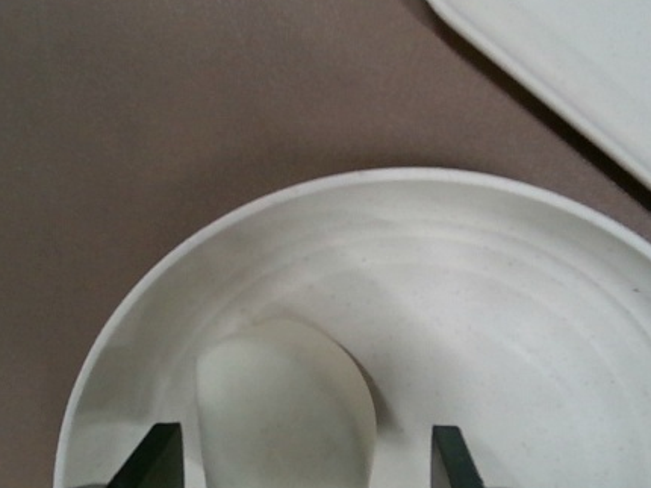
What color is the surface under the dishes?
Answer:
Brown
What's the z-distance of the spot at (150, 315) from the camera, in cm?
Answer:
15.6
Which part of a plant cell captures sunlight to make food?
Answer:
The chloroplast
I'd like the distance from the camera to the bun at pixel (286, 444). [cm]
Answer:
13.3
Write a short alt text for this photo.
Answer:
Pale rounded object on a plate
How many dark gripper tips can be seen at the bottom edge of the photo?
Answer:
Two
